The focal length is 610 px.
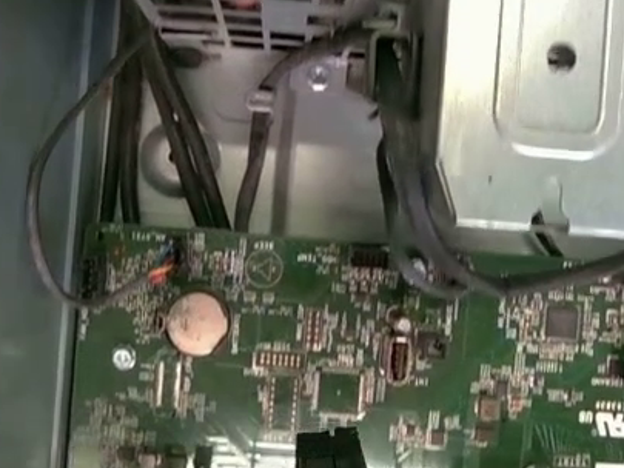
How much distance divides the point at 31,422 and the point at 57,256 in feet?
0.160

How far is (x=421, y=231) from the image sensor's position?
0.475 ft

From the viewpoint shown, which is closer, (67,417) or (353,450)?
(353,450)

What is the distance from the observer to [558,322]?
0.693ft

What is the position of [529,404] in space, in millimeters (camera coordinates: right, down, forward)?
(74, 58, 212)

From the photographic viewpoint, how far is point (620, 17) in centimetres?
12.4

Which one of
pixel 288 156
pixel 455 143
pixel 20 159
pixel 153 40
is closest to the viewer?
pixel 455 143

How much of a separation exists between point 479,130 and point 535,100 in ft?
0.042

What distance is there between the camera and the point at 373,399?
20.9cm

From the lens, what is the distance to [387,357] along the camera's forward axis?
19.8cm

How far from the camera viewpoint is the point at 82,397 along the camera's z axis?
0.203 meters

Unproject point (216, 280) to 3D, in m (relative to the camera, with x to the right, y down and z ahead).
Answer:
(-0.032, 0.016, 0.204)

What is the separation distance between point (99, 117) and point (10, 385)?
95 mm

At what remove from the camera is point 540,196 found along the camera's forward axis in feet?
0.411

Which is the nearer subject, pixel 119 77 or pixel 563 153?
pixel 563 153

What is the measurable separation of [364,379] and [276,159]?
82 mm

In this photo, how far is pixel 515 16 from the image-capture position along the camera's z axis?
0.123m

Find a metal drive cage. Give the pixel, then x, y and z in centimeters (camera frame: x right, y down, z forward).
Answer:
(560,62), at (5.1, -3.5, 12.5)
